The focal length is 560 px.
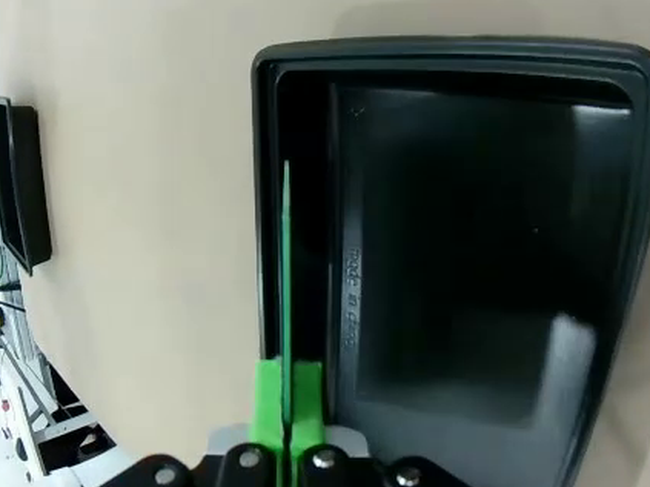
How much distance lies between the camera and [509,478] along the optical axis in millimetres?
180

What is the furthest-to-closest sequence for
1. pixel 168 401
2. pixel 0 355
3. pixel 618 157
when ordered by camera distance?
pixel 0 355
pixel 168 401
pixel 618 157

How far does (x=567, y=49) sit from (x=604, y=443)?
120mm

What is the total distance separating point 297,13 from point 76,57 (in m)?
0.259

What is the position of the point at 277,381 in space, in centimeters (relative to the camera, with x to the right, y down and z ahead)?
(-1.2, 3.4, 13.4)

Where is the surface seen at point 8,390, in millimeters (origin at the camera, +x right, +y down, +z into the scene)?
(-1116, 529, 1697)

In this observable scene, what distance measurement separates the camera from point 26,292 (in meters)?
0.677

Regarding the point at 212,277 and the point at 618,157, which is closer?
the point at 618,157

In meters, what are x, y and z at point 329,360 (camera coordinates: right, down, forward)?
(0.002, 0.051, 0.237)

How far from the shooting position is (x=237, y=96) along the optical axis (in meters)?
0.250

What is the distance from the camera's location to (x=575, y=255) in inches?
5.86

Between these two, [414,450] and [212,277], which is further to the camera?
[212,277]

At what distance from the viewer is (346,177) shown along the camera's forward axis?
0.211m

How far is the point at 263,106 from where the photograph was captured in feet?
0.632

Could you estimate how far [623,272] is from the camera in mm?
117

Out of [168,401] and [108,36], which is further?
[168,401]

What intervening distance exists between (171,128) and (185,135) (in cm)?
1.5

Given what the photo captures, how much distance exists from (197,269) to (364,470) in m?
0.221

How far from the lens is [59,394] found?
2.425 metres

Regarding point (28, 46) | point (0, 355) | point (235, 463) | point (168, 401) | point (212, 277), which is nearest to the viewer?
point (235, 463)

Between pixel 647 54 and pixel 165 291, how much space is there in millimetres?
309

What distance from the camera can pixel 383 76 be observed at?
7.08 inches

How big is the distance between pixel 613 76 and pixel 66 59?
1.362 feet
